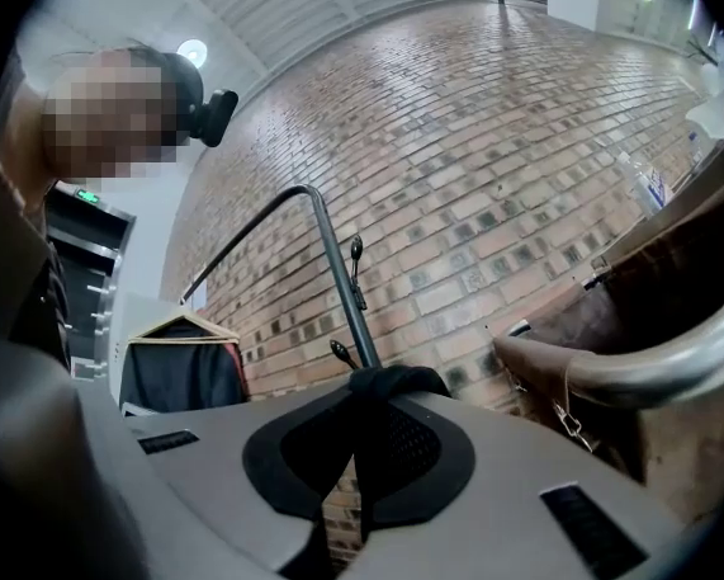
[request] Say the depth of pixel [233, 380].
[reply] Pixel [233, 380] sits about 0.617 metres away.
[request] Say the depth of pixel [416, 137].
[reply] Pixel [416, 137] sits about 0.558 metres away.
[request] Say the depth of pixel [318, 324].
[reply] Pixel [318, 324] sits about 0.575 metres away.
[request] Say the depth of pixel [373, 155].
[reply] Pixel [373, 155] sits about 0.621 metres away.
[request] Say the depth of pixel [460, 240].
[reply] Pixel [460, 240] sits about 0.441 metres away.
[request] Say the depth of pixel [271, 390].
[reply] Pixel [271, 390] sits about 0.611 metres away.
